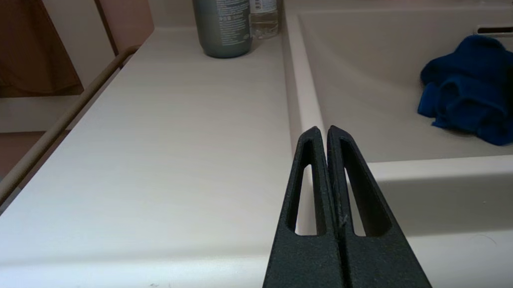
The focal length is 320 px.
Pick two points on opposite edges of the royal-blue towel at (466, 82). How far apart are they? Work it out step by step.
Real size ≈ 13.4 cm
Edge pixels: (455, 49), (488, 142)
Size in pixels = √((488 − 455)² + (142 − 49)²) = 99 px
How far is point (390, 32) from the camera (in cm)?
46.2
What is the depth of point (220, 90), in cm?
39.0
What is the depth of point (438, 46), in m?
0.473
